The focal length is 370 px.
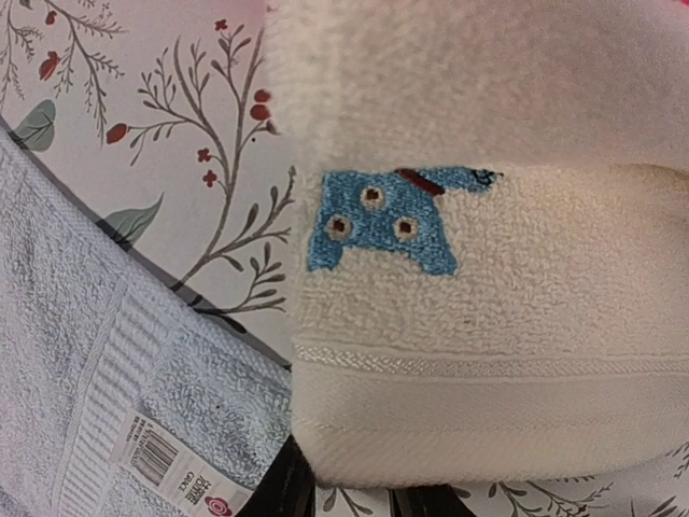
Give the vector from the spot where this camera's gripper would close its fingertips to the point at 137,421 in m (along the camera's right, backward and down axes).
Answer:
(-0.068, -0.002, 0.000)

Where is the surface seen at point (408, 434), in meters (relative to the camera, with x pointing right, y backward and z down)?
(0.014, -0.074, 0.040)

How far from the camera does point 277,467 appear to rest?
0.235 feet

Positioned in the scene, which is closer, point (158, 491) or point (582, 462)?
point (582, 462)

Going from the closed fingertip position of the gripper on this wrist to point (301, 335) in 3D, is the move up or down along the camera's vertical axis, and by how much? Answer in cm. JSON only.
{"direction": "up", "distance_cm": 3.5}

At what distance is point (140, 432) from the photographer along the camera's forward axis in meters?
0.096

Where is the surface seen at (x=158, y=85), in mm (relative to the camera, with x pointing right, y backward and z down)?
(-52, -85, -47)

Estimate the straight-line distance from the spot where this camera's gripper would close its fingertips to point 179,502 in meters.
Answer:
0.068

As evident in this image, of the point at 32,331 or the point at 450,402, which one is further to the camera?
the point at 32,331

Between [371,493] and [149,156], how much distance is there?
115 millimetres

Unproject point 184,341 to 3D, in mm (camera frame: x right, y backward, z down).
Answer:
(-44, -92, 23)

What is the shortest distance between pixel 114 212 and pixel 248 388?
62 mm

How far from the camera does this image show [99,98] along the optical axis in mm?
86

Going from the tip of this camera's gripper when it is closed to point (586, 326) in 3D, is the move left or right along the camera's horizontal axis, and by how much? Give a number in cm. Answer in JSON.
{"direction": "right", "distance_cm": 5.6}

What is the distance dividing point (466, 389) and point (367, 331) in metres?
0.026

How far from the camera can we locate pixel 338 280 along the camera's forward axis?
0.075 meters

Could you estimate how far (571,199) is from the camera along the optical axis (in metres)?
0.074

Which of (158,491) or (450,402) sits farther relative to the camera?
(158,491)

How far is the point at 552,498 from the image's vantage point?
91 mm

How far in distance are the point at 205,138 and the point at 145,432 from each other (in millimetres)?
91

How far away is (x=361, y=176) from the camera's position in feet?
0.243

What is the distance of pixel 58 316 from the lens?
9.4 centimetres

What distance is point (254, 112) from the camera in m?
0.085

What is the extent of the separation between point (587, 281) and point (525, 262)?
1.8cm
